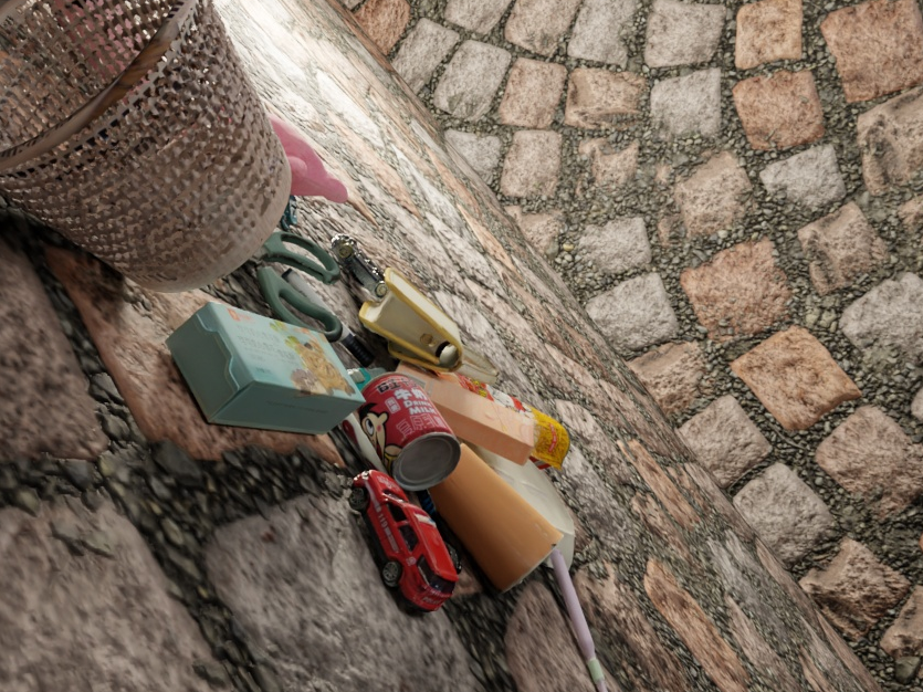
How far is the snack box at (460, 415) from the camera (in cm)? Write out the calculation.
Edge pixels: (396, 370), (532, 449)
Actual size across the view ≈ 16.3 cm
Size in the image = √((532 - 396)² + (449 - 370)²) = 157 px
Focal length ≈ 1010 px
Distance = focal length × actual size / size in the image = 1010 × 16.3 / 157 = 104.9 cm
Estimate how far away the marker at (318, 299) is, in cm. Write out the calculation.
Edge pixels: (286, 270), (372, 364)
Actual size across the view ≈ 13.1 cm
Size in the image = √((372 - 286)² + (364 - 270)²) = 127 px
Distance = focal length × actual size / size in the image = 1010 × 13.1 / 127 = 104.2 cm
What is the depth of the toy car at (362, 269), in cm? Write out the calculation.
Edge pixels: (333, 237), (383, 297)
Actual size across the view ≈ 9.5 cm
Size in the image = √((383 - 333)² + (297 - 237)²) = 78 px
Distance = focal length × actual size / size in the image = 1010 × 9.5 / 78 = 123.0 cm
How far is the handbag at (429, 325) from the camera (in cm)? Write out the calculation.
Edge pixels: (383, 278), (496, 383)
Actual size across the view ≈ 17.3 cm
Size in the image = √((496 - 383)² + (383 - 278)²) = 154 px
Distance = focal length × actual size / size in the image = 1010 × 17.3 / 154 = 113.5 cm
